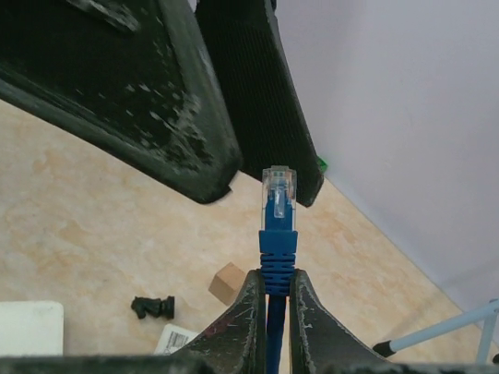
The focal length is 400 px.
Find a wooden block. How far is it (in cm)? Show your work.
Pixel: (231, 276)
Opposite edges: (217, 298), (237, 268)
Size in pixels = sqrt((237 - 217)^2 + (298 - 268)^2) = 36 px
Physical size ≈ 4.0 cm
Distance = focal length * physical size / size in pixels = 400 * 4.0 / 36 = 44.4 cm
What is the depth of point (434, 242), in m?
0.690
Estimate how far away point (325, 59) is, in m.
0.741
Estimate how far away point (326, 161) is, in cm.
79.1
